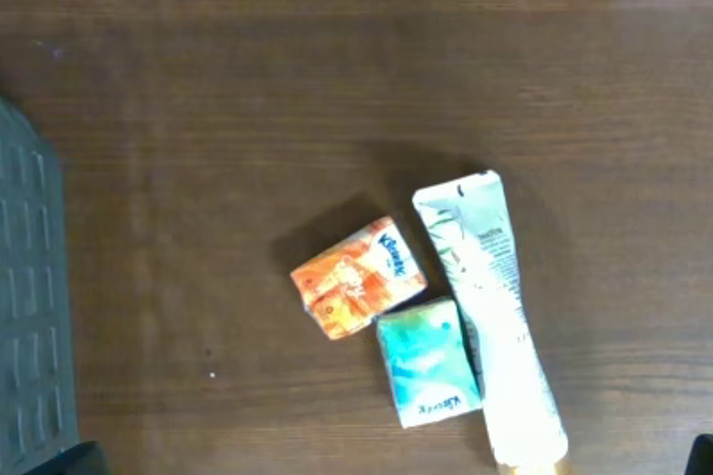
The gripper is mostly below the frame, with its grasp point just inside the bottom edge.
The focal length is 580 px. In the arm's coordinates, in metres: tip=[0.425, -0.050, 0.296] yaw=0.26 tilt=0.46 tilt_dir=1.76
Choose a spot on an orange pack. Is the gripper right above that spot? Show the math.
Orange pack: at (362, 275)
Spot straight below the gripper: (387, 320)
Error right in the image ≈ -0.016 m
Error up in the image ≈ 0.028 m
Image right, in the arm's axes = (cos(yaw), sin(yaw)) = (cos(0.26), sin(0.26)) = (0.966, 0.257)
Image up, in the arm's axes = (-sin(yaw), cos(yaw)) = (-0.257, 0.966)
Move = error right × image right + error up × image up = -0.016 × (0.966, 0.257) + 0.028 × (-0.257, 0.966) = (-0.023, 0.023) m
New position = tip + move = (0.425, -0.050) + (-0.023, 0.023) = (0.402, -0.027) m
Distance to move = √((-0.023)² + 0.023²) = 0.033 m
Lined up (within 0.02 m)? 0.033 ≥ 0.02, so no
